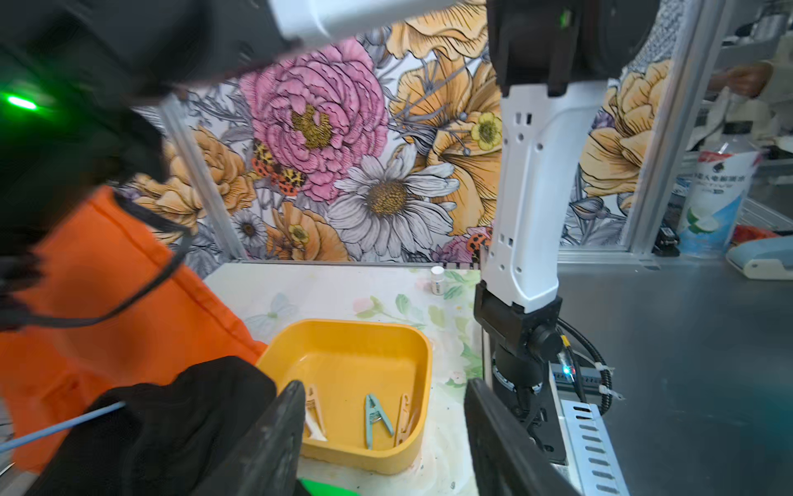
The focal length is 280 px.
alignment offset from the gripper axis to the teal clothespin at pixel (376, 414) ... 16 millimetres left / 267 millimetres down.
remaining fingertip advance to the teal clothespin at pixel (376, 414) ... 166 millimetres.
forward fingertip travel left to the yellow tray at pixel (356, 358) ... 258 millimetres.
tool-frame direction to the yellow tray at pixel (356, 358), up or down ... Down.
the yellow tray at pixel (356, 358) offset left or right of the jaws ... 51 millimetres left.
